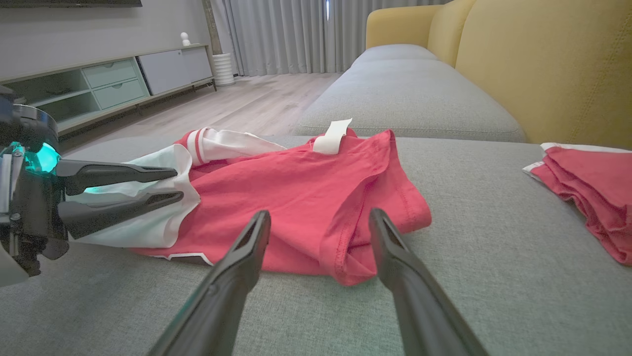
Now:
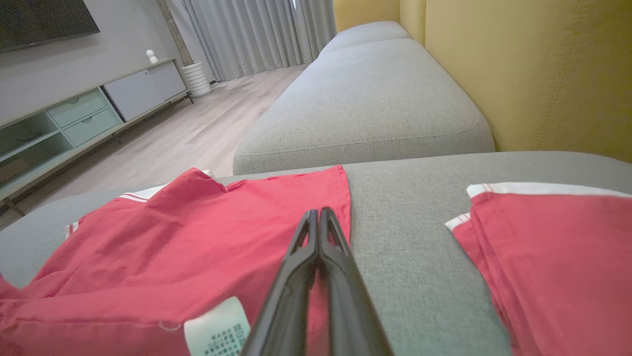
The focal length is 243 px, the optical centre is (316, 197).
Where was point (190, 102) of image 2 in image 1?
[214, 89]
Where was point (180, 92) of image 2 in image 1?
[206, 78]
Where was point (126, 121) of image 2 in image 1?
[153, 95]
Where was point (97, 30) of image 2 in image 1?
[139, 4]
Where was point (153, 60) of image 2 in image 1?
[186, 43]
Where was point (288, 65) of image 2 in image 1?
[311, 72]
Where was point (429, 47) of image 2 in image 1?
[460, 71]
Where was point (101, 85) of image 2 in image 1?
[137, 55]
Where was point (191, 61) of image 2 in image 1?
[220, 51]
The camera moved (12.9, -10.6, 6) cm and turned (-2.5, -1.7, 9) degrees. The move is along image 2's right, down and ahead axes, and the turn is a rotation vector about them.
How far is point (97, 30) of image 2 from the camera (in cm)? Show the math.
Same point in image 1: (139, 4)
Lens distortion: too large to triangulate
Depth ≈ 202.7 cm
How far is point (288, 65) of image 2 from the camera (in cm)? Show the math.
Same point in image 1: (311, 72)
Lens distortion: small
Corrected for the turn = (311, 72) rotated by (2.5, 1.7, -9) degrees = (297, 60)
Shift in x = 297 − 288 = 9 px, too small to triangulate
Depth ≈ 334.9 cm
